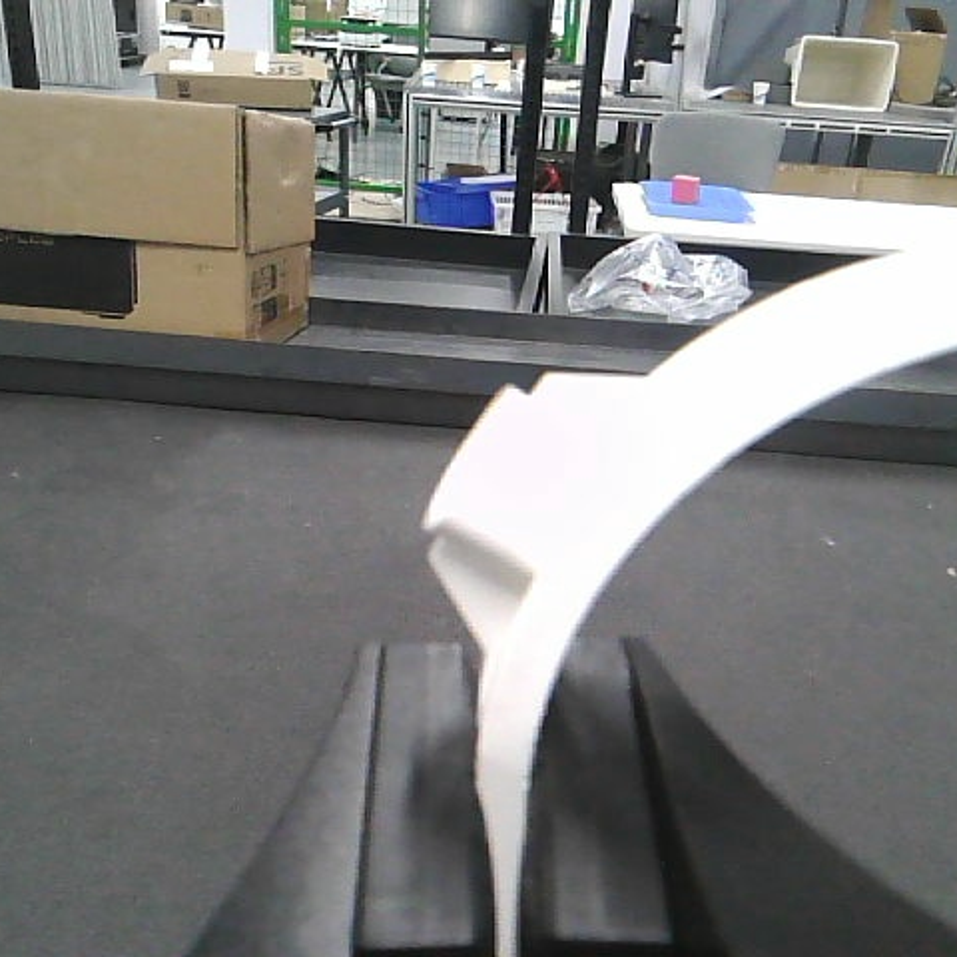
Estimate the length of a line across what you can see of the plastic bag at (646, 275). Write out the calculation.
True size ≈ 26.3 cm
Opposite edges: (591, 270), (748, 286)
Size in the image = sqrt((748 - 591)^2 + (286 - 270)^2) = 158 px
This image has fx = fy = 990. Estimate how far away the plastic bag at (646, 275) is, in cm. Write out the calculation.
Distance from the camera = focal length * true size / size in the image = 990 * 26.3 / 158 = 164.8 cm
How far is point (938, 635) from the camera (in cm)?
72.3
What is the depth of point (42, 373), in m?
1.01
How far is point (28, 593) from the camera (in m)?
0.71
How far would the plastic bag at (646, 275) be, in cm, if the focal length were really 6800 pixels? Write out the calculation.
Distance from the camera = focal length * true size / size in the image = 6800 * 26.3 / 158 = 1131.9 cm
